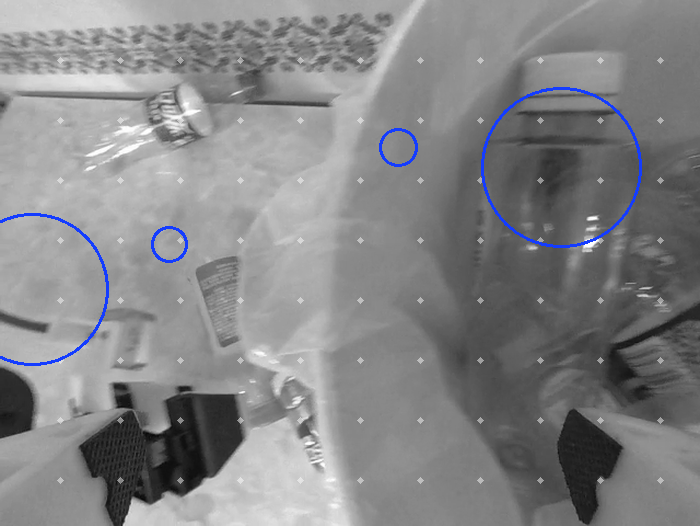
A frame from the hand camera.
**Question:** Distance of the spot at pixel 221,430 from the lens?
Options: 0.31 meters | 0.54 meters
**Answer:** 0.31 meters

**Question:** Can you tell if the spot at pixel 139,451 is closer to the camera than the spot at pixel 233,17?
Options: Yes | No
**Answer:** Yes

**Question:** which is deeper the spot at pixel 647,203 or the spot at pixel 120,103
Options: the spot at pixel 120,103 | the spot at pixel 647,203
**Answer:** the spot at pixel 120,103

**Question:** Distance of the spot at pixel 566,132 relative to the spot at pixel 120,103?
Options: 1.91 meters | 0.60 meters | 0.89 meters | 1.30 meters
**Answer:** 0.60 meters

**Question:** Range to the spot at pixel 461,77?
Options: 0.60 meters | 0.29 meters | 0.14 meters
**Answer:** 0.14 meters

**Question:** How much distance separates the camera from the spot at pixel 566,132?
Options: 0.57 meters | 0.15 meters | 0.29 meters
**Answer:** 0.15 meters

